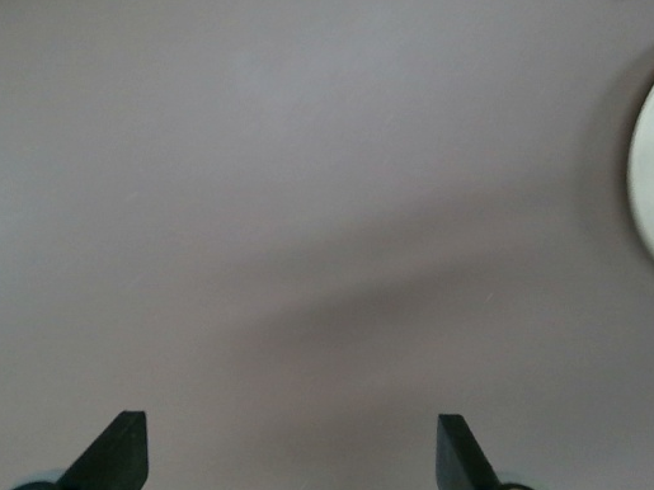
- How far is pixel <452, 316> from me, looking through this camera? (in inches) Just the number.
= 20.5
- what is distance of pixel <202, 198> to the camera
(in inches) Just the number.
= 20.1
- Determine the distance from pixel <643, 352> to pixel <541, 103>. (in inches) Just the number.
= 11.2
